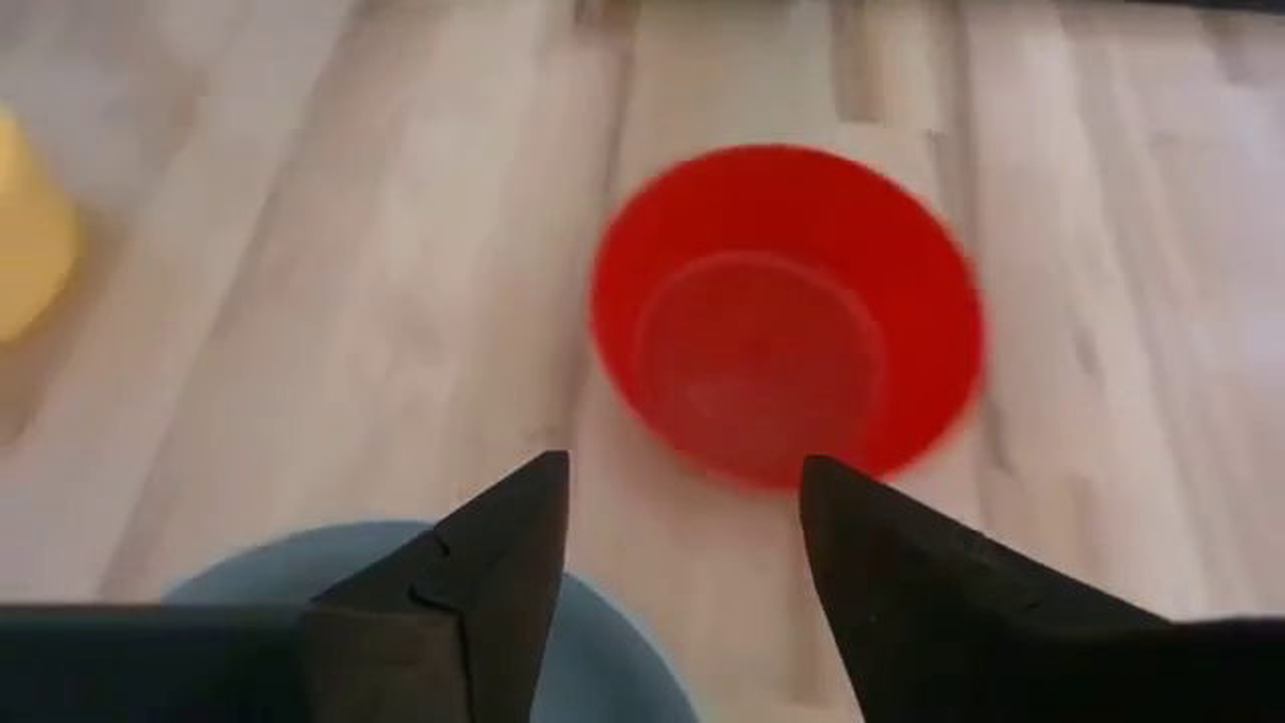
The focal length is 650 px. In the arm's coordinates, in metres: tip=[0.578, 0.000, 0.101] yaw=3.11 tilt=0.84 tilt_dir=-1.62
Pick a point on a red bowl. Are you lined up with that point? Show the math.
Red bowl: pixel (788, 310)
Going straight down, the gripper lands at: (665, 582)
Gap right in the image ≈ 0.048 m
Gap up in the image ≈ 0.097 m
Image right, in the arm's axes = (cos(yaw), sin(yaw)) = (cos(3.11), sin(3.11)) = (-1.000, 0.032)
Image up, in the arm's axes = (-sin(yaw), cos(yaw)) = (-0.032, -1.000)
Move = gap right × image right + gap up × image up = 0.048 × (-1.000, 0.032) + 0.097 × (-0.032, -1.000) = (-0.051, -0.095) m
Goal = tip + move = (0.578, 0.000) + (-0.051, -0.095) = (0.527, -0.095) m
Distance to move = √((-0.051)² + (-0.095)²) = 0.108 m
Lined up (within 0.02 m)? 0.108 ≥ 0.02, so no
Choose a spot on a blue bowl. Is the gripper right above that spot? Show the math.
Blue bowl: pixel (609, 681)
Going straight down, the gripper lands at: (665, 582)
Gap right in the image ≈ -0.015 m
Gap up in the image ≈ -0.029 m
Image right, in the arm's axes = (cos(yaw), sin(yaw)) = (cos(3.11), sin(3.11)) = (-1.000, 0.032)
Image up, in the arm's axes = (-sin(yaw), cos(yaw)) = (-0.032, -1.000)
Move = gap right × image right + gap up × image up = -0.015 × (-1.000, 0.032) + (-0.029) × (-0.032, -1.000) = (0.016, 0.029) m
Goal = tip + move = (0.578, 0.000) + (0.016, 0.029) = (0.594, 0.029) m
Distance to move = √(0.016² + 0.029²) = 0.033 m
Lined up (within 0.02 m)? 0.033 ≥ 0.02, so no
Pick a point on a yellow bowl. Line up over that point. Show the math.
Yellow bowl: pixel (37, 213)
Going straight down, the gripper lands at: (665, 582)
Gap right in the image ≈ -0.214 m
Gap up in the image ≈ 0.114 m
Image right, in the arm's axes = (cos(yaw), sin(yaw)) = (cos(3.11), sin(3.11)) = (-1.000, 0.032)
Image up, in the arm's axes = (-sin(yaw), cos(yaw)) = (-0.032, -1.000)
Move = gap right × image right + gap up × image up = -0.214 × (-1.000, 0.032) + 0.114 × (-0.032, -1.000) = (0.210, -0.121) m
Goal = tip + move = (0.578, 0.000) + (0.210, -0.121) = (0.788, -0.121) m
Distance to move = √(0.210² + (-0.121)²) = 0.242 m
Lined up before moving (within 0.02 m)? 0.242 ≥ 0.02, so no
